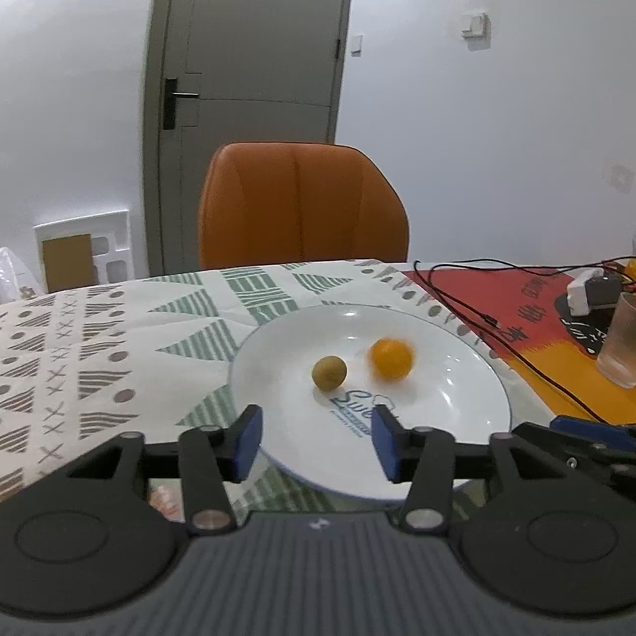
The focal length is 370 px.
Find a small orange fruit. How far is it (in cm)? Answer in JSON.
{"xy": [391, 358], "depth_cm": 28.7}
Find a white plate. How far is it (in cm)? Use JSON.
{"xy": [315, 433], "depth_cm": 24.5}
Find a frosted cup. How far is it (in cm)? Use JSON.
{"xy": [628, 363], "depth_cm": 32.6}
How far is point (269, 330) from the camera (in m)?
0.292
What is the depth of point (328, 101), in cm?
146.6
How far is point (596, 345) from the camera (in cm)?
41.5
